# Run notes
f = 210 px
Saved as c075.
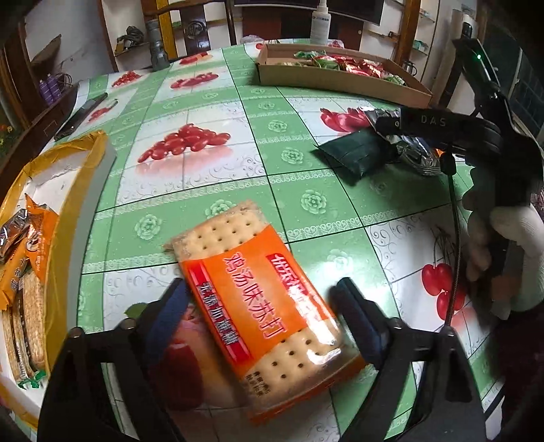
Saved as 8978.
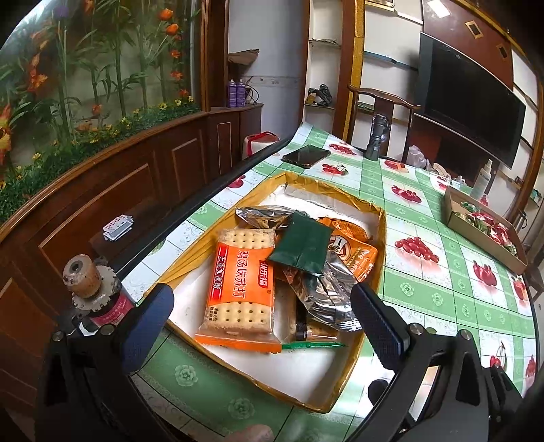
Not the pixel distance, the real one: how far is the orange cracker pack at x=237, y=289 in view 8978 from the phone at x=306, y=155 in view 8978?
About 45.1 centimetres.
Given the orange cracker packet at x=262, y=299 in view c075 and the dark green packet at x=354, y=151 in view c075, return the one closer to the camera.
The orange cracker packet.
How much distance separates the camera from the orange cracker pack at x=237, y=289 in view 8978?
About 16.9 centimetres.
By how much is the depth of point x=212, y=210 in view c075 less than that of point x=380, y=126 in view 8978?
36.9 centimetres.
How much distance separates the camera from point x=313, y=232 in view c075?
About 13.7 centimetres.
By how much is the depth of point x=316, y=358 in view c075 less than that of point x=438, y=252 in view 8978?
18.9 centimetres.
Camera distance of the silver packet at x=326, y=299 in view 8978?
About 16.0 centimetres.
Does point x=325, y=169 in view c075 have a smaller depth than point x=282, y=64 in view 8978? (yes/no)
Yes.
